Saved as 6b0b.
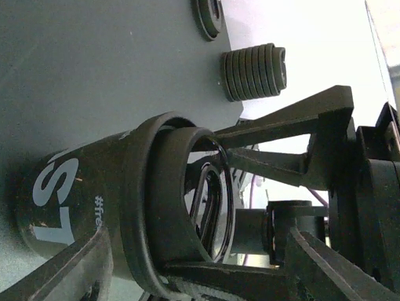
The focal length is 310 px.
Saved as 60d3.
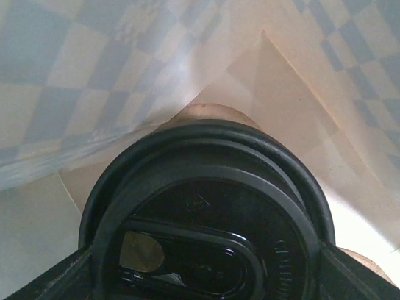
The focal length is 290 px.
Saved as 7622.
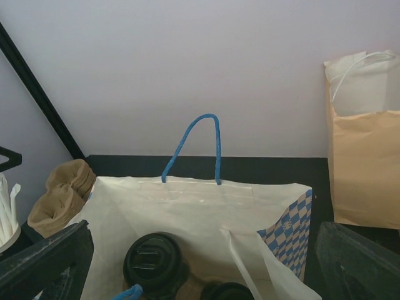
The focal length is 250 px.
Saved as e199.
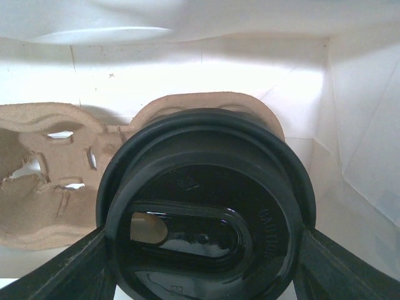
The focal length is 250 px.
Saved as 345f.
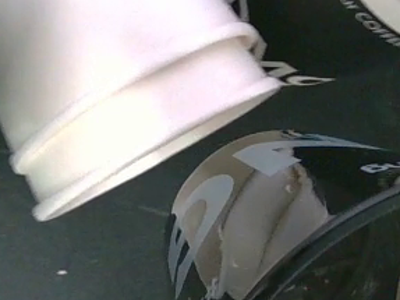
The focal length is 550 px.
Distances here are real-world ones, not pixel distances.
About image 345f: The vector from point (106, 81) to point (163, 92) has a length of 0.6 in.
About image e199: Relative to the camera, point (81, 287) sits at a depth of 2.6 in.
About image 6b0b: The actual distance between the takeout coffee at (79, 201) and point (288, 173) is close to 4.4 in.
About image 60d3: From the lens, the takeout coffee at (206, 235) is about 3.1 in away.
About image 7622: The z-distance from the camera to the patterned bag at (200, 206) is 13.3 in.
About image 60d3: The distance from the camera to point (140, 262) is 3.3 in.
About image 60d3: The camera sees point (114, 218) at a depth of 3.1 in.
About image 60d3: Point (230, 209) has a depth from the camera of 3.1 in.
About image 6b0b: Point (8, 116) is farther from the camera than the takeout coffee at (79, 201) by 1.4 in.
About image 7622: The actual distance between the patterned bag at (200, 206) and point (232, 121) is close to 15.0 in.
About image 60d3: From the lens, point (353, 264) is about 2.8 in away.
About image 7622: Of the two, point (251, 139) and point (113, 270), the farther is point (251, 139).
